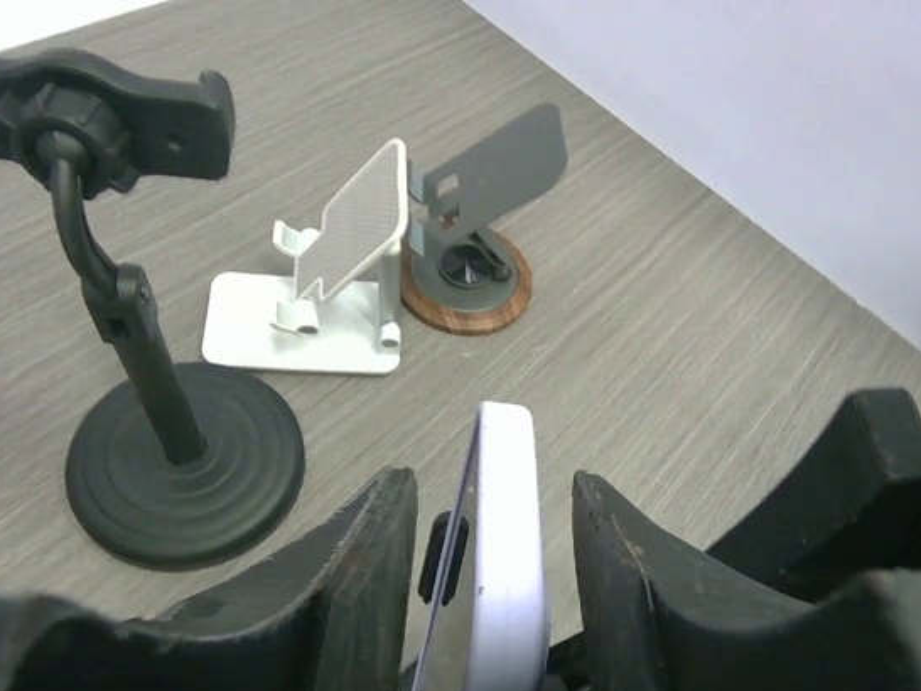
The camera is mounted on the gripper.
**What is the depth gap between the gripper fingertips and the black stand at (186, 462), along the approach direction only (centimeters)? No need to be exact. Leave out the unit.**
11

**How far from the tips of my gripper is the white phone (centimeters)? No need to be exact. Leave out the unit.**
4

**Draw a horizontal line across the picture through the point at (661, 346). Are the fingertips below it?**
yes

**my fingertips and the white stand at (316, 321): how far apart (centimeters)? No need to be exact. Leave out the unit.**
23

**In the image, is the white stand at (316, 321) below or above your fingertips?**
above

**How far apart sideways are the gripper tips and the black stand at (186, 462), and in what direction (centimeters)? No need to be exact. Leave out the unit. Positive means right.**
-15

